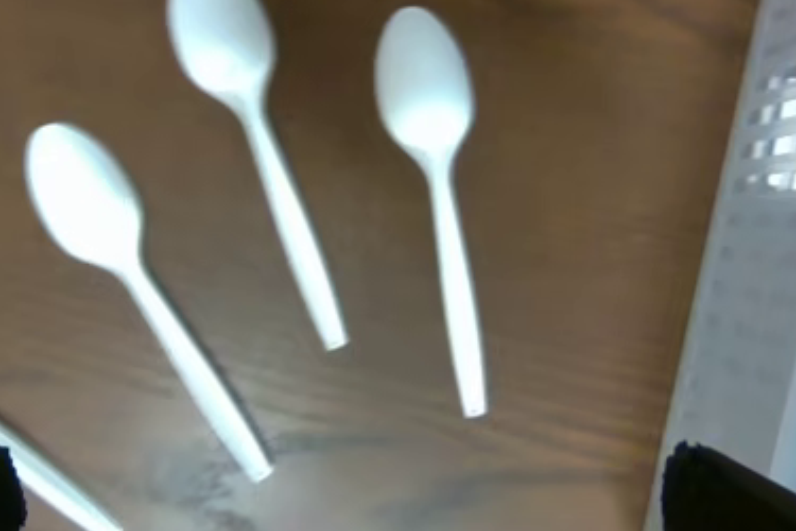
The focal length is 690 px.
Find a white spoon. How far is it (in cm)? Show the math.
Pixel: (423, 90)
Opposite edges: (404, 8), (481, 344)
Size in pixels = sqrt((481 - 404)^2 + (344 - 8)^2) = 345 px
Actual size: about 14.1 cm
Depth = focal length * actual size / size in pixels = 690 * 14.1 / 345 = 28.2 cm
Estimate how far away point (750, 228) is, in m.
0.26
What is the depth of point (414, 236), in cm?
28.5
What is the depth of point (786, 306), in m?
0.22
